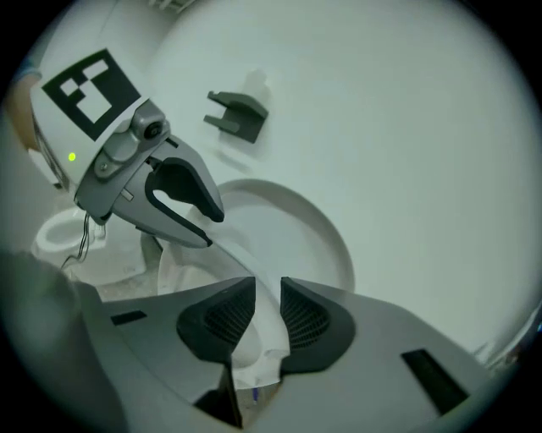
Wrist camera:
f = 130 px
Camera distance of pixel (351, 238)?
Approximately 28.2 cm.

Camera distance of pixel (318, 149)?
Approximately 27.0 cm.

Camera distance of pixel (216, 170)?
Approximately 41.8 cm.

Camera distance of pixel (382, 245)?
Approximately 25.1 cm.

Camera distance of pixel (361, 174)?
Approximately 24.2 cm.

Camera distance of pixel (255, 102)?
Approximately 25.4 cm.

